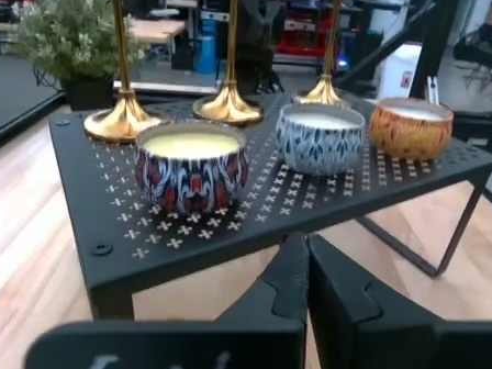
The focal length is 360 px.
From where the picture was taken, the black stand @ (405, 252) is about 39.6 cm away.
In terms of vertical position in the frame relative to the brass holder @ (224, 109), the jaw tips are further down.
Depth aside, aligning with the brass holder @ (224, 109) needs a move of 5.6 cm left and 1.7 cm up.
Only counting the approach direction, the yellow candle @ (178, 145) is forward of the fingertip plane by 8.8 cm.
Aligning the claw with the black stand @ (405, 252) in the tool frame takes 13.5 cm right and 14.3 cm down.
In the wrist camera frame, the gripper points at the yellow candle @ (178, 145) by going up.
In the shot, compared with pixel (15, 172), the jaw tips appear lower.
